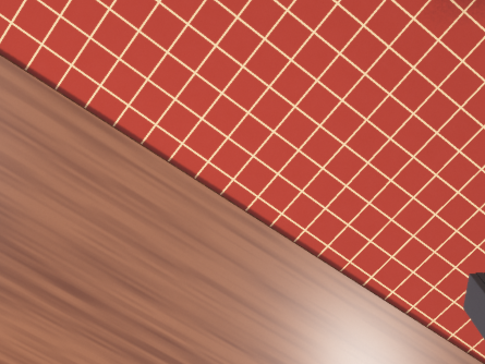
Query: Shift needed to aim at pixel (149, 313), excluding any forward motion, in cm? Leave out the unit. Use signs: + is right and down.
Result: [-2.8, 6.9]
Query: Is pixel (171, 58) sitting left or right of the fingertips?
Result: left
Query: Would lining up on pixel (160, 263) mean heading right?
Result: No
Query: By how much should the gripper move forward to bring its tips level with pixel (171, 58), in cm? Leave out the unit.
Result: 8.7
Query: what is distance of pixel (160, 263) to the camera
Use cm. Leave out the unit.
Result: 21.8
